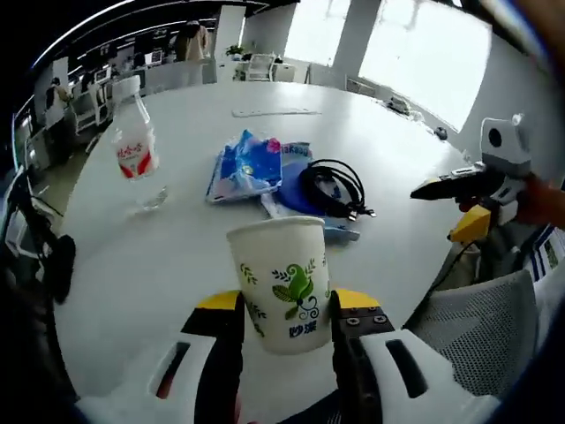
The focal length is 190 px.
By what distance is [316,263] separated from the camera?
0.326 feet

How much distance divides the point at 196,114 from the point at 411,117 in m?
1.789

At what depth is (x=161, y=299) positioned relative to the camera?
0.458 ft

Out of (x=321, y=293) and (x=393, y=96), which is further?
(x=393, y=96)

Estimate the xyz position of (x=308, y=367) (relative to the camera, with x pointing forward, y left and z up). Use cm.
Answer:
(12.4, -1.9, -14.2)

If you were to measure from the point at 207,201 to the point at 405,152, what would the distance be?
2.001 feet

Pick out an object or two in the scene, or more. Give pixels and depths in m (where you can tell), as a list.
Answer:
- white paper cup (282,283): 0.092 m
- coiled black cable (334,186)
- round white table (177,256): 0.175 m
- grey mesh chair (481,322)
- clear plastic water bottle (132,141)

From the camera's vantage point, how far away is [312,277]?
96 mm

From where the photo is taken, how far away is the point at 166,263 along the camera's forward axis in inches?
6.54

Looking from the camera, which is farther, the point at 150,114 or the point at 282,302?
the point at 150,114

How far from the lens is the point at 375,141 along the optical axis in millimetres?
504

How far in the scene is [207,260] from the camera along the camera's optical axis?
0.182 meters

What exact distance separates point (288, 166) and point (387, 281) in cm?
22.5

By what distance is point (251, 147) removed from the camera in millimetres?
291

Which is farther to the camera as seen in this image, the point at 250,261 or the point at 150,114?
the point at 150,114

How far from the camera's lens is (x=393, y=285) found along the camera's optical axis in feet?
0.635

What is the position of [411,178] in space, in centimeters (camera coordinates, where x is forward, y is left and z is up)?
(39.4, -31.4, 8.1)

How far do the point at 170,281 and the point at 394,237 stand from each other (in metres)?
0.299
